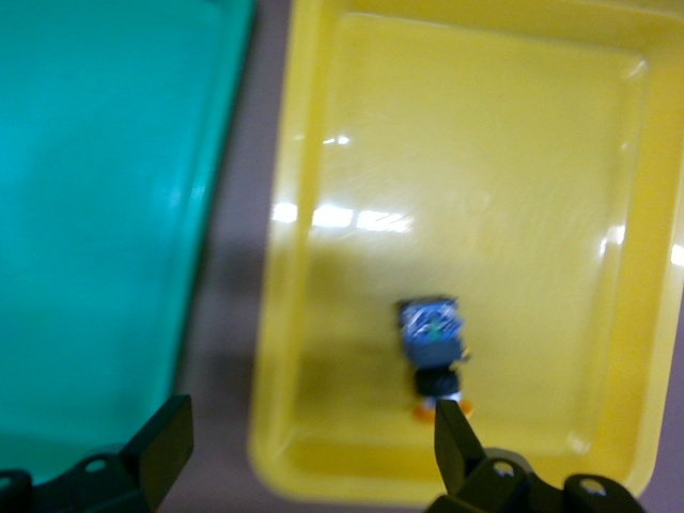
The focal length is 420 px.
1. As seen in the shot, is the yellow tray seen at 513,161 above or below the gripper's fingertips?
Above.
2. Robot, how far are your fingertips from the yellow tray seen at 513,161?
21.4 cm.
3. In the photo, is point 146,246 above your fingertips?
Yes.
